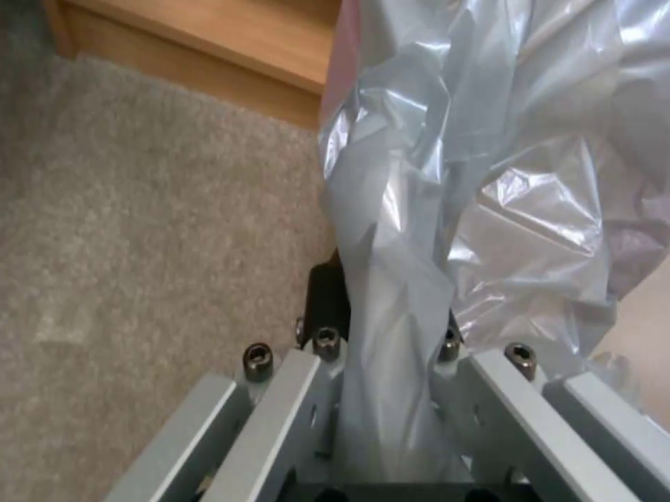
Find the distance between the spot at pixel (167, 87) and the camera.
about 16in
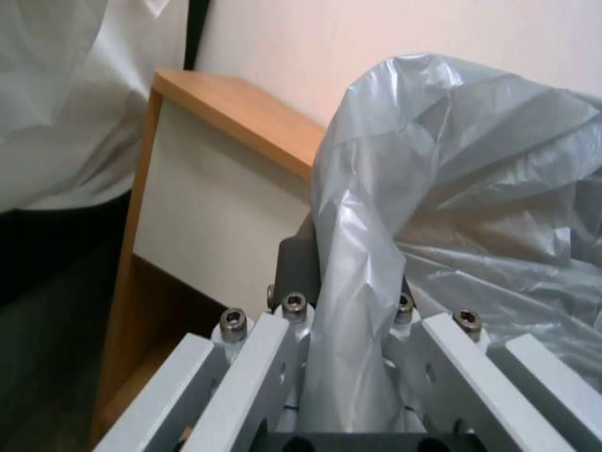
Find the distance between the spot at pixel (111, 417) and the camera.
about 17in
